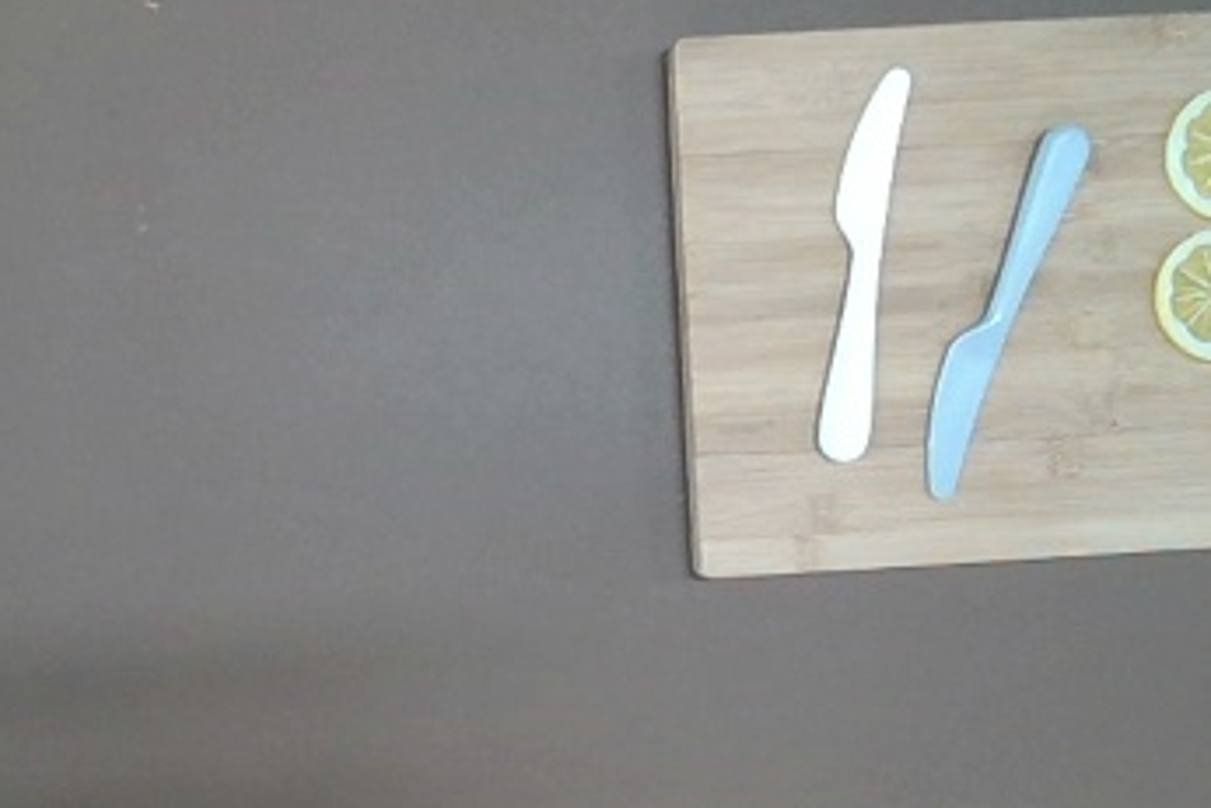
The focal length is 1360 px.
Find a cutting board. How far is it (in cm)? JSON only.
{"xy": [1118, 442], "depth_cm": 61.1}
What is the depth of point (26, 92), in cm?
60.2
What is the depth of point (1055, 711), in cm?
62.8
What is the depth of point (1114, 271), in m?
0.607
